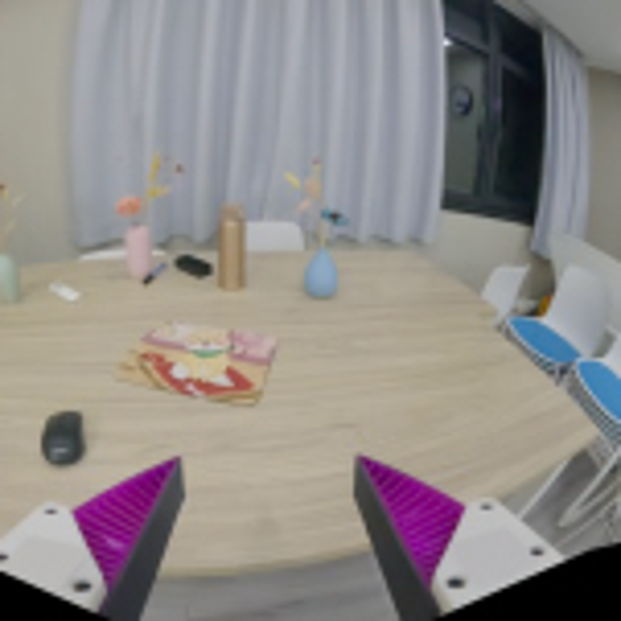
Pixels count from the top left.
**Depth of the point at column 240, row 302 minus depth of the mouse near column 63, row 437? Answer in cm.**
47.5 cm.

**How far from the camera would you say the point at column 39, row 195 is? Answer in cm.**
116.0 cm.

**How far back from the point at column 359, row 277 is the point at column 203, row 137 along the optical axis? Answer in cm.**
17.1 cm.

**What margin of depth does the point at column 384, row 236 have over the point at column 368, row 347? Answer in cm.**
106.7 cm.

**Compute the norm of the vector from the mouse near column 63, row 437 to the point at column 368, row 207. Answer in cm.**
150.6 cm.

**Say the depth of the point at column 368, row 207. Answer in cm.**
159.4 cm.

